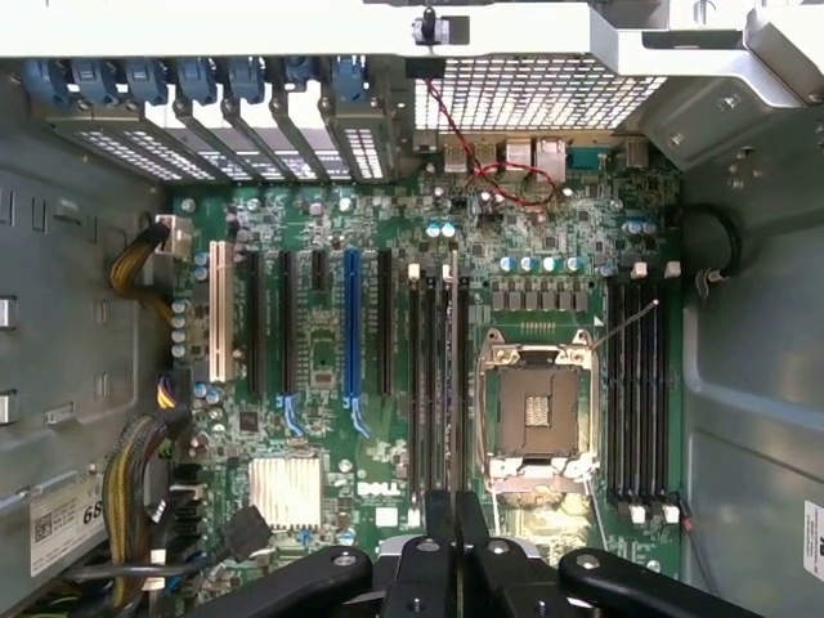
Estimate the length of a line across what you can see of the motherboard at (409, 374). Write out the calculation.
Physical size ~ 30.6 cm
Endpoints: (193, 387), (678, 358)
Apparent size = sqrt((678 - 193)**2 + (387 - 358)**2) = 486 px
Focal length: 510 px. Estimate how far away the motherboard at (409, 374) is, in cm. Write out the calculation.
Distance = focal length * physical size / apparent size = 510 * 30.6 / 486 = 32.1 cm
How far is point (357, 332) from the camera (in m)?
0.32
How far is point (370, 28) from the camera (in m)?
0.17
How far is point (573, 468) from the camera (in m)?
0.32
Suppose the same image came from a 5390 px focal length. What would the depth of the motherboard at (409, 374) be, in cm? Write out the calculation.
Distance = focal length * physical size / apparent size = 5390 * 30.6 / 486 = 339.4 cm
